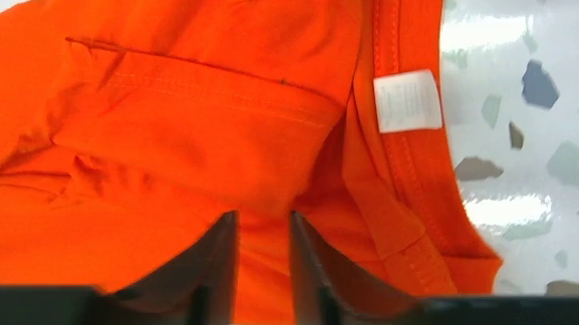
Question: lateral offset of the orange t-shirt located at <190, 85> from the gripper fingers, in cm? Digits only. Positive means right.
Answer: -3.9

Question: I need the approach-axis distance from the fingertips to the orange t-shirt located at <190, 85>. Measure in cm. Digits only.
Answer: 8.9

